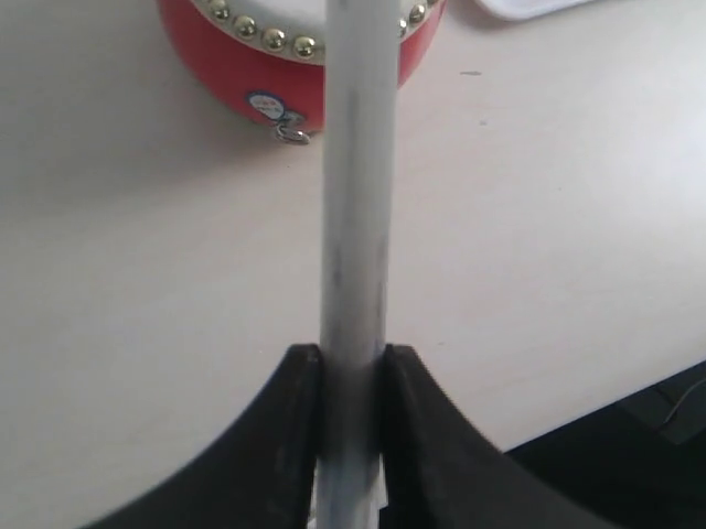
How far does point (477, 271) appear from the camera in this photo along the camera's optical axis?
1.037ft

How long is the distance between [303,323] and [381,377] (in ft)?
0.625

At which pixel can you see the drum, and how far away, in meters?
(237,65), 0.228 meters

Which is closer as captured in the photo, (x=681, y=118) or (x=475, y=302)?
(x=475, y=302)

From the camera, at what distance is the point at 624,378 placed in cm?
32.3

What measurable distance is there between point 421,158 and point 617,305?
0.483 feet

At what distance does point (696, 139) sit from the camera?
355 millimetres

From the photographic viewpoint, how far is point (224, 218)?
11.61 inches

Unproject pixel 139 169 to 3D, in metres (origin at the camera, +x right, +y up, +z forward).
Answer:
(-0.113, 0.038, 0.291)

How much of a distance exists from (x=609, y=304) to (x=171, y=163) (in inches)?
10.48

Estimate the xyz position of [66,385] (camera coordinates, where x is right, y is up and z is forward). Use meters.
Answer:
(-0.140, -0.072, 0.270)

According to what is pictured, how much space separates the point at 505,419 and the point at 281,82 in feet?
0.715

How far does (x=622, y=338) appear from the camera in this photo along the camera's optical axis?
326mm

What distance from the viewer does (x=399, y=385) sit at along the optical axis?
9.6cm

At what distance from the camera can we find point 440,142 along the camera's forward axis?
32.3 centimetres

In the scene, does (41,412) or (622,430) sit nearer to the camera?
(41,412)

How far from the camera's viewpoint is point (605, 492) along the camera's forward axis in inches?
12.31

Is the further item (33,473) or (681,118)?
(681,118)
